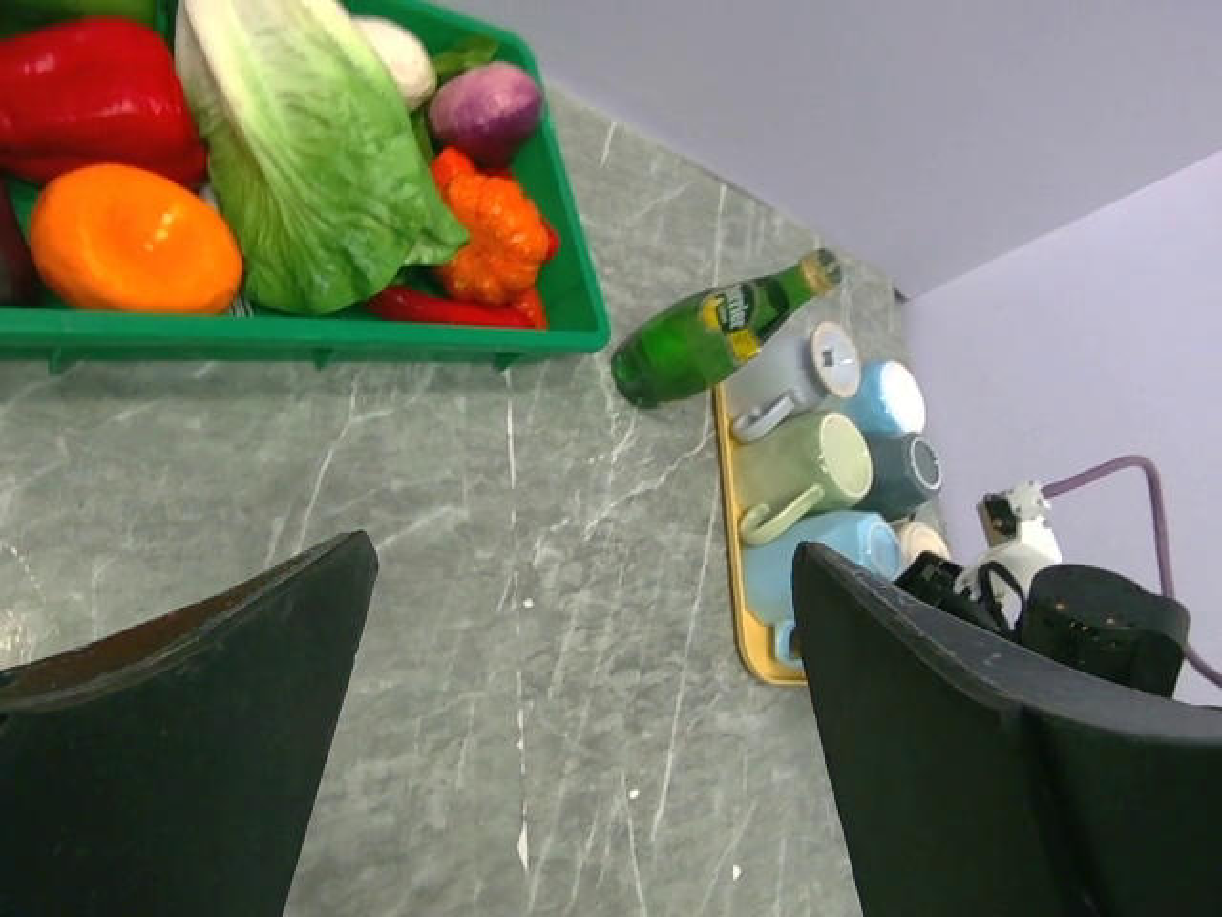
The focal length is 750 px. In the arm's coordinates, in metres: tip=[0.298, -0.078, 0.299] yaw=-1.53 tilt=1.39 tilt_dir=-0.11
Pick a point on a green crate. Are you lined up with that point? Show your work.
Green crate: pixel (62, 335)
Spot straight below the gripper: (212, 705)
Offset right in the picture ≈ -0.103 m
Offset up in the picture ≈ 0.126 m
Picture right, in the arm's axes = (cos(yaw), sin(yaw)) = (cos(-1.53), sin(-1.53)) = (0.041, -0.999)
Picture up, in the arm's axes = (-sin(yaw), cos(yaw)) = (0.999, 0.041)
Move = offset right × picture right + offset up × picture up = -0.103 × (0.041, -0.999) + 0.126 × (0.999, 0.041) = (0.122, 0.108) m
New position = tip + move = (0.298, -0.078) + (0.122, 0.108) = (0.420, 0.030) m
Length of the move = √(0.122² + 0.108²) = 0.163 m
Lined up (within 0.02 m)? 0.163 ≥ 0.02, so no
